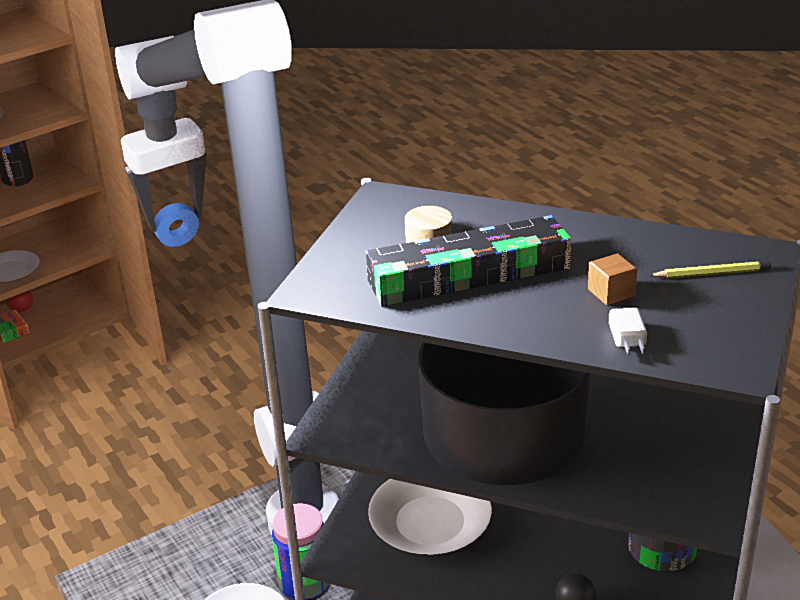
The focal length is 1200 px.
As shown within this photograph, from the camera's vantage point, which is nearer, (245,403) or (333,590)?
(333,590)

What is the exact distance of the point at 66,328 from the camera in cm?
313.5

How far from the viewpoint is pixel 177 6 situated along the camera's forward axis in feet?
15.387

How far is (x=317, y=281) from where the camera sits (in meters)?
1.163

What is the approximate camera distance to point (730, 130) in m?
3.976

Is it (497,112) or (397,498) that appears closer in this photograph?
(397,498)

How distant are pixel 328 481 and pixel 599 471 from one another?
24.51 inches

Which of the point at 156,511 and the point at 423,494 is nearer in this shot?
the point at 423,494

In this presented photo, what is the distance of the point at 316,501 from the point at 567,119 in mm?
2729

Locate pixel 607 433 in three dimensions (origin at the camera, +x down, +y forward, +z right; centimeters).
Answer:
(13.6, 122.8, 21.2)

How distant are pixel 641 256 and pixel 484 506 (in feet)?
1.207

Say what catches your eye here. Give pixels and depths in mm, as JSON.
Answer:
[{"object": "pencil", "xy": [713, 270], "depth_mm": 1139}, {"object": "plug", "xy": [628, 328], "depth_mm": 1048}]

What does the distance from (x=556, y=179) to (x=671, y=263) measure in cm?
261.0

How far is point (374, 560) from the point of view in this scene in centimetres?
133.5

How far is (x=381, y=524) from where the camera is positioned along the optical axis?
1360mm

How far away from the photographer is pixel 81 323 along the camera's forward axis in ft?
10.340

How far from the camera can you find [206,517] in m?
1.669

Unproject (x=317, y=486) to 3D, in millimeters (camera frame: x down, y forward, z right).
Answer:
(247, 1595, -109)
